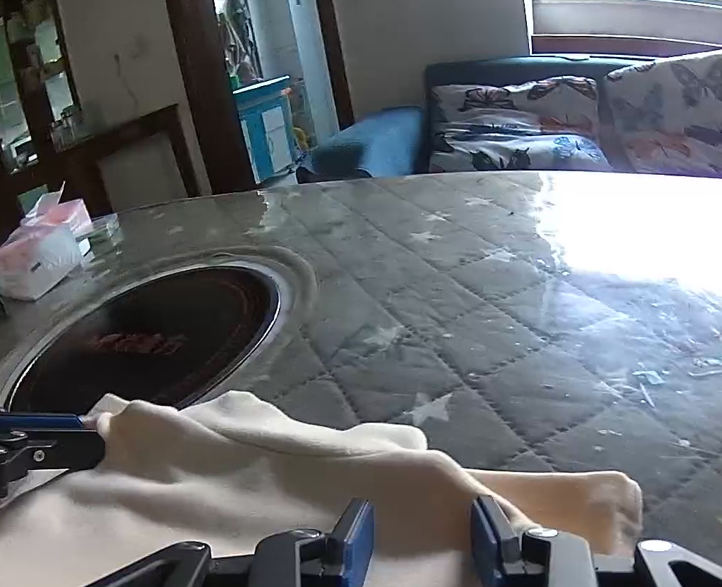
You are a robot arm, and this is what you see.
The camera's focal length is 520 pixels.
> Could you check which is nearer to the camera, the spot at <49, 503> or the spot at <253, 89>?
The spot at <49, 503>
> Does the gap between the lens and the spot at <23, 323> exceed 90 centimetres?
No
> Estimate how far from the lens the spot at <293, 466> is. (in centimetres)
18.9 centimetres
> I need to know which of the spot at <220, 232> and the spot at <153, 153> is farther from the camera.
The spot at <153, 153>
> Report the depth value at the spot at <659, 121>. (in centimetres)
157.5 centimetres
